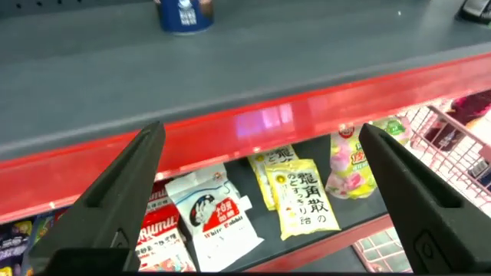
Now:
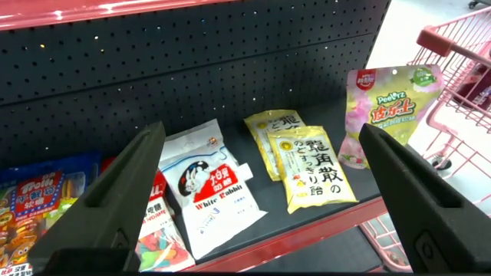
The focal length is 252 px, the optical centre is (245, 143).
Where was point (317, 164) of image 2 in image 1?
[307, 196]
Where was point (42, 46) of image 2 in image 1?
hidden
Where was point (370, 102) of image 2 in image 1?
[350, 148]
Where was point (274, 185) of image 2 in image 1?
[270, 213]
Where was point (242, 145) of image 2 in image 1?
[242, 178]
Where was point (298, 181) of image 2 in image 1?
[289, 212]
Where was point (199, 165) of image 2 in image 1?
[207, 198]
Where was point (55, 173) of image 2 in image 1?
hidden
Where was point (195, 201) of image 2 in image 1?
[203, 230]
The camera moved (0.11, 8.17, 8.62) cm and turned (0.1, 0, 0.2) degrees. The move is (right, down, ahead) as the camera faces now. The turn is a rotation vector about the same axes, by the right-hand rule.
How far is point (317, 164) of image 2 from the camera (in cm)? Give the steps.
Match in image 1: (307, 196)
Lens distortion: small
Without the rotation = (307, 196) rotated by (-0.1, 0, -0.2) degrees = (307, 196)
Disparity in y = 196 − 164 = 32 px
Pixels from centre = 196 − 143 = 53 px
Depth = (focal length × move down − pixels from centre × move ahead) ÷ disparity = (252 × 8.17 − 53 × 8.62) ÷ 32 = (2058.84 − 456.86) ÷ 32 = 1601.98 ÷ 32 = 50.1 cm
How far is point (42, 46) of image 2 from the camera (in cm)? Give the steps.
Match in image 1: hidden, so can't triangulate
Estimated depth ≈ 38.0 cm
